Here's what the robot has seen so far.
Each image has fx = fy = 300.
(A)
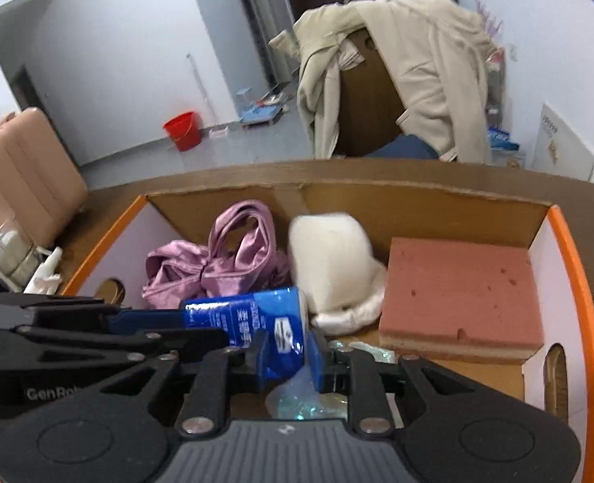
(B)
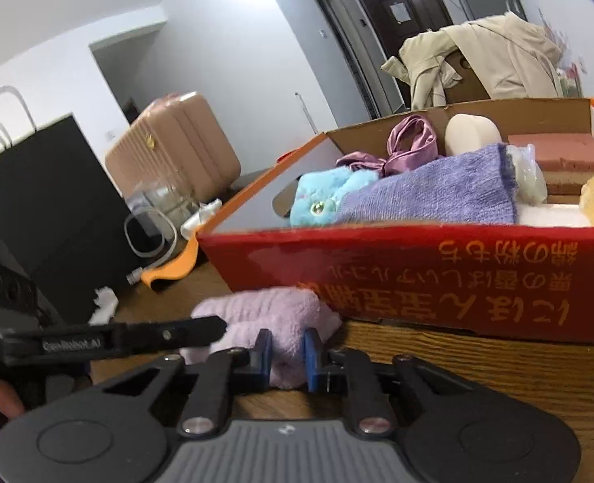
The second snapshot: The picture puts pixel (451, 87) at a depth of seven hundred forty-seven millimetres.
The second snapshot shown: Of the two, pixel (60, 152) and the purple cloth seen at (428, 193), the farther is pixel (60, 152).
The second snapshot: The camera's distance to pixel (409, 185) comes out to one hundred seventy-three millimetres.
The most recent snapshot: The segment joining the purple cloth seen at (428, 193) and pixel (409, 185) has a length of fifteen millimetres.
